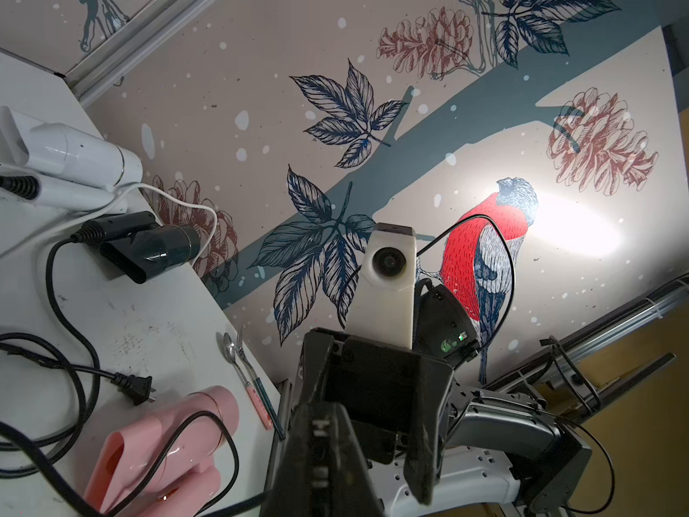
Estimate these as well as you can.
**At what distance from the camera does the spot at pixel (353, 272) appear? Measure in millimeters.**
Approximately 633 mm

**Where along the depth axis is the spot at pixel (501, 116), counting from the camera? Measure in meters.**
Approximately 0.570 m

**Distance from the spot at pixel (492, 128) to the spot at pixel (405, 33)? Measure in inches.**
Approximately 9.1 in

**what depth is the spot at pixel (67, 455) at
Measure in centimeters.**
Approximately 22.8 cm

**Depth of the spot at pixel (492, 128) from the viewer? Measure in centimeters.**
Approximately 57.4 cm

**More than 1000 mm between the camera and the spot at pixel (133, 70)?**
Nope

